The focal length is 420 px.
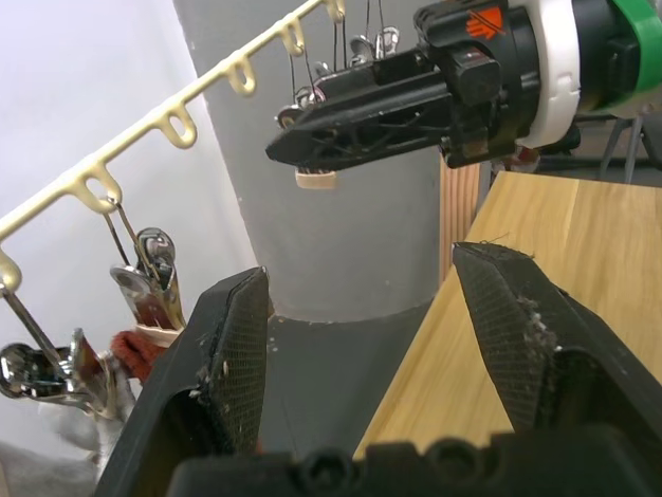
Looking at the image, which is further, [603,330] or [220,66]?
[220,66]

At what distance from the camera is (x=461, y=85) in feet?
0.454

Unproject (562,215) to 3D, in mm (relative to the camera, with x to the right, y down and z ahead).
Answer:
(259, -37, 460)

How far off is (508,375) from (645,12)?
13.4cm

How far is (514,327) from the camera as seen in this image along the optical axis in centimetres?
7.3

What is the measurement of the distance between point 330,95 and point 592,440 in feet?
0.531

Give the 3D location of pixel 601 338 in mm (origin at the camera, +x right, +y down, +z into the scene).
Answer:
(42, 14, 64)

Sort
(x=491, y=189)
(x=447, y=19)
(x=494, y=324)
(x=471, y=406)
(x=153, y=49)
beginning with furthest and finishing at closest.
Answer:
(x=153, y=49) > (x=491, y=189) > (x=471, y=406) > (x=447, y=19) > (x=494, y=324)

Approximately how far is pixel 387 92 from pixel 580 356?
115mm

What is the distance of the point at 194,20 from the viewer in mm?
832

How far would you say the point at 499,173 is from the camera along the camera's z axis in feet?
1.792

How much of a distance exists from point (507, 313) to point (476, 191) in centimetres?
44.3

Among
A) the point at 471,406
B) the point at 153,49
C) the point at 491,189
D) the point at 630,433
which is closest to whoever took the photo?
the point at 630,433

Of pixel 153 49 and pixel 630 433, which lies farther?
pixel 153 49

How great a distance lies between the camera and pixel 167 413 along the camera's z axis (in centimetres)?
6.2

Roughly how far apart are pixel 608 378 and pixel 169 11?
98.0cm

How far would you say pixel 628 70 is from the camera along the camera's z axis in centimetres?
14.0

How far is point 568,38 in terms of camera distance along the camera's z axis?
0.451ft

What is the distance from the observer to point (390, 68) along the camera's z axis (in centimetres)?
18.2

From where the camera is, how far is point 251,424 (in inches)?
3.13

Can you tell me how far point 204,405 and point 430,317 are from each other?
334 mm

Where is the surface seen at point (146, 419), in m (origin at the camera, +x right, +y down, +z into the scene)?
(-0.027, 0.025, 0.061)

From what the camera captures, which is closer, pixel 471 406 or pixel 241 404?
pixel 241 404
